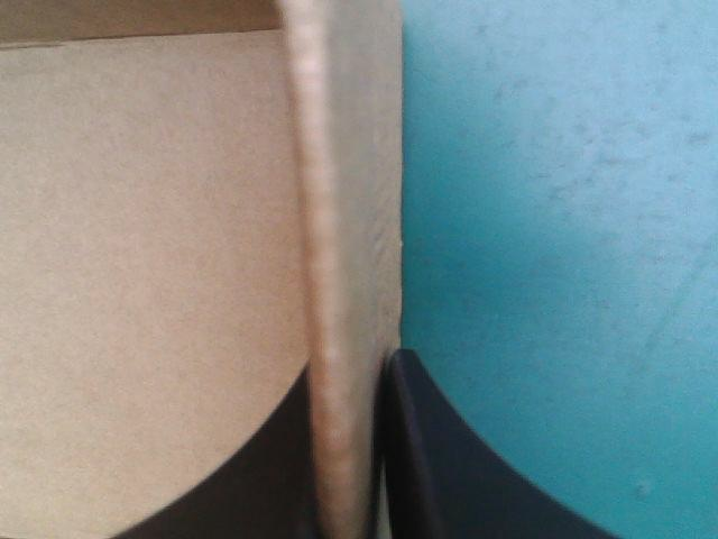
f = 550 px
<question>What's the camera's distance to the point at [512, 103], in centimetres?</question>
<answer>14.7cm.</answer>
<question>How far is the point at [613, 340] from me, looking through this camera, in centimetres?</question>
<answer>15.6cm.</answer>
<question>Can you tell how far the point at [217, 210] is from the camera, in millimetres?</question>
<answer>166mm.</answer>
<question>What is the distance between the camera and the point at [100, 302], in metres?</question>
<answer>0.180m.</answer>
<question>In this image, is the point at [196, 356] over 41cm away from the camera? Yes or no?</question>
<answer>No.</answer>
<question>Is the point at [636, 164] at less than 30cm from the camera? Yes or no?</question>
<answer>Yes.</answer>
